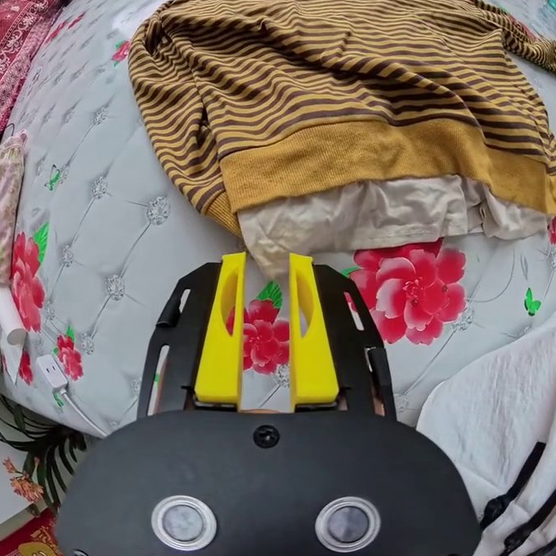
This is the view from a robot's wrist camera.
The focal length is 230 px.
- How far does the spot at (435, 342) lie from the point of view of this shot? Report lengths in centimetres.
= 18.6
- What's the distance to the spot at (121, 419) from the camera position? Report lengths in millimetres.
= 239
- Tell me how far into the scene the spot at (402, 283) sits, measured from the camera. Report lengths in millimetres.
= 188
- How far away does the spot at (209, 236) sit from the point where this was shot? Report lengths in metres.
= 0.211
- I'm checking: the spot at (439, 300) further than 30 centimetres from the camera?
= no
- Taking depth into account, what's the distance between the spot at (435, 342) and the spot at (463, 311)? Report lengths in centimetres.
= 4.0
